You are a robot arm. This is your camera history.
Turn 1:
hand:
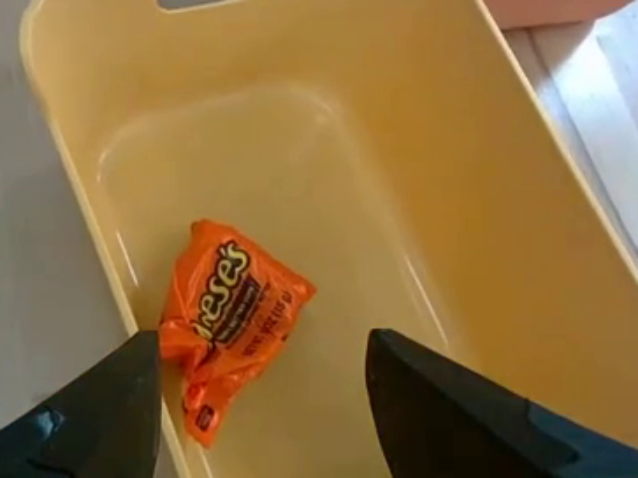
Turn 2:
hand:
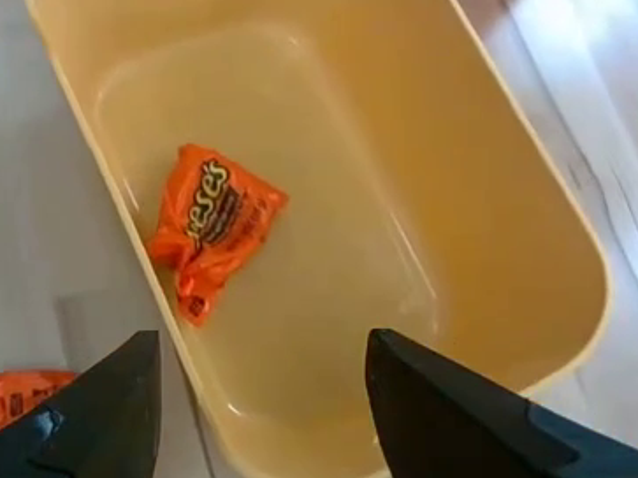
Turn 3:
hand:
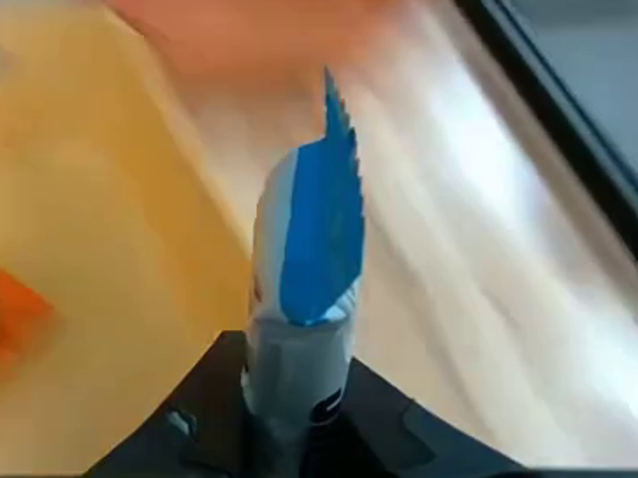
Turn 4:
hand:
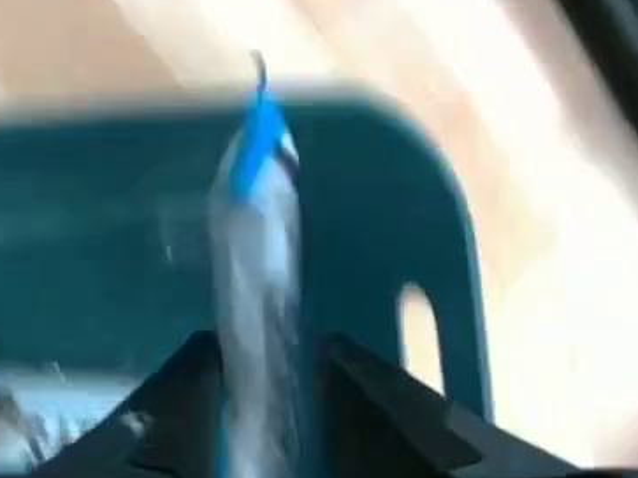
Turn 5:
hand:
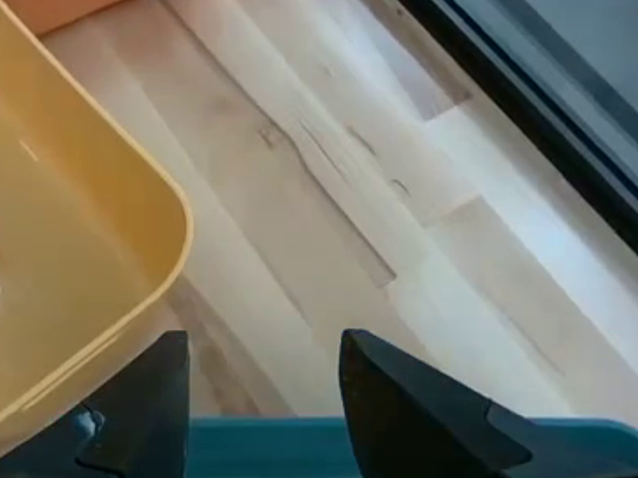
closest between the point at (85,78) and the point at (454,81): The point at (85,78)
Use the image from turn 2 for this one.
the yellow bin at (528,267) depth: 22.8 cm
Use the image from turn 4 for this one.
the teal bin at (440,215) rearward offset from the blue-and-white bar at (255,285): 3.5 cm
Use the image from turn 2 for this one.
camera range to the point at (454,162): 24.4 cm
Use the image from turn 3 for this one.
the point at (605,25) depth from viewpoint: 191.9 cm
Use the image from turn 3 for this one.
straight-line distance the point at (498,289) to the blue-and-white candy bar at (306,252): 25.6 cm
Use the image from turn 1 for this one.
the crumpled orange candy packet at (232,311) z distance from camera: 19.5 cm
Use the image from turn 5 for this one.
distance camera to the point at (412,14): 39.8 cm
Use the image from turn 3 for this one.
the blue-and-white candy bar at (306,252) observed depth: 6.9 cm
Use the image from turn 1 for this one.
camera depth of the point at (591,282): 19.0 cm
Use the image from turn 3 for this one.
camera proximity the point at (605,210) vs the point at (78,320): The point at (78,320)
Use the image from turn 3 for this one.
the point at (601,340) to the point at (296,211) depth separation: 23.7 cm
